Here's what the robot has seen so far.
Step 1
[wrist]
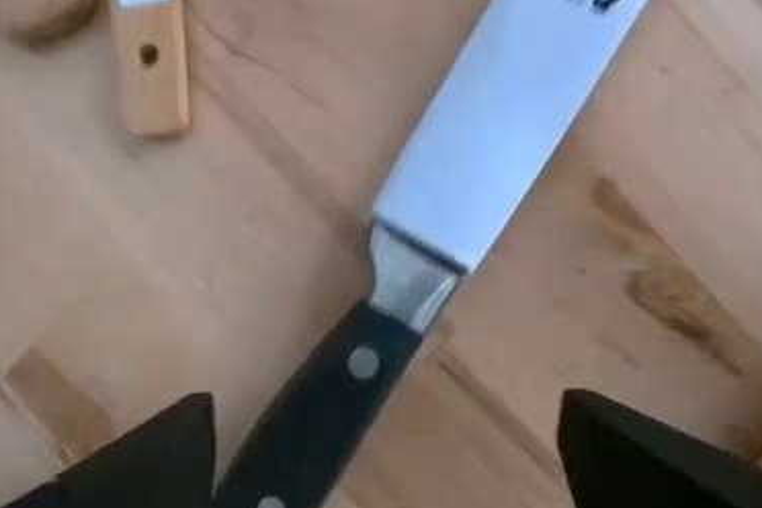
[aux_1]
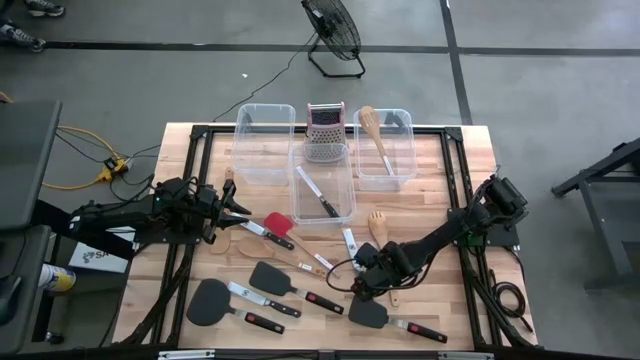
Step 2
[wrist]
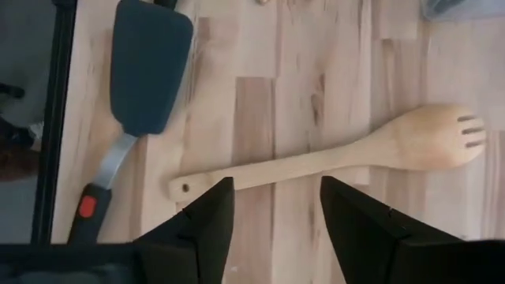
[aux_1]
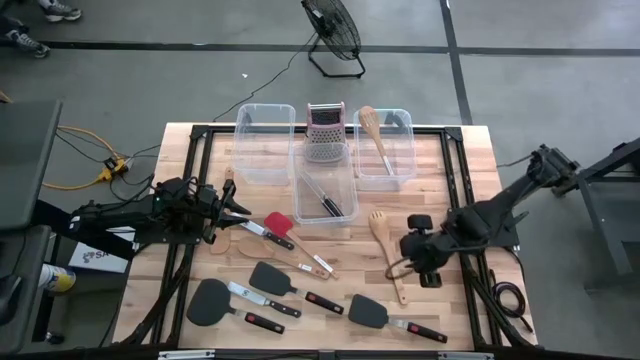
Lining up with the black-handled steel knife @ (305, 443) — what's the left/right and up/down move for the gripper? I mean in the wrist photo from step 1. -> 1.6 centimetres left, 1.9 centimetres down
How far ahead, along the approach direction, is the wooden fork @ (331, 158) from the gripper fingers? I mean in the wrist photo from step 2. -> approximately 12.1 centimetres
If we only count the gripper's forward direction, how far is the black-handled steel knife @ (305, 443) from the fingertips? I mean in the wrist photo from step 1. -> approximately 2.0 centimetres
